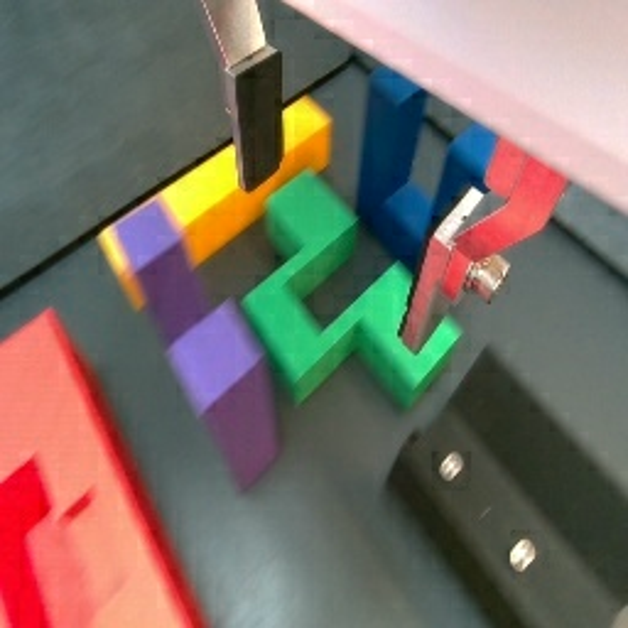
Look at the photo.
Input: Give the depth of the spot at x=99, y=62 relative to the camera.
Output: Around 316 millimetres.
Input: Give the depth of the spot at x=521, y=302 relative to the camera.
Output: Around 301 millimetres.
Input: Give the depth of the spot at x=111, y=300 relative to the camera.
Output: Around 305 millimetres.
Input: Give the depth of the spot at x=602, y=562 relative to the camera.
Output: Around 211 millimetres.
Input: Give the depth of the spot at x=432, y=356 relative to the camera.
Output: Around 247 millimetres.
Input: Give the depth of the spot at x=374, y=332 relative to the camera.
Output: Around 255 millimetres.
